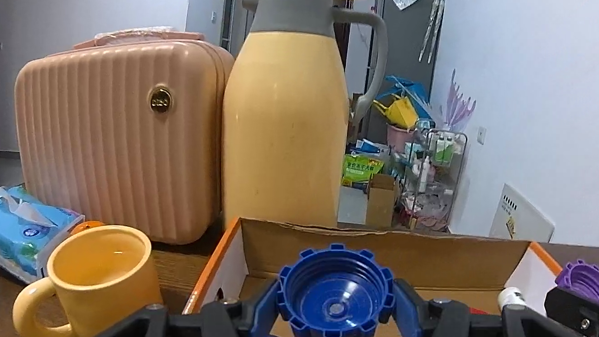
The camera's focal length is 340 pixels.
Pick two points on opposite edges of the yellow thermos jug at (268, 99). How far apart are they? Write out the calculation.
True span ≈ 13.3 cm
Endpoints: (225, 86), (348, 124)
Span in pixels = √((348 - 225)² + (124 - 86)²) = 129 px
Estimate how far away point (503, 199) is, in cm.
133.1
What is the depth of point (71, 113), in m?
0.29
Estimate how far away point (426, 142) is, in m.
1.86
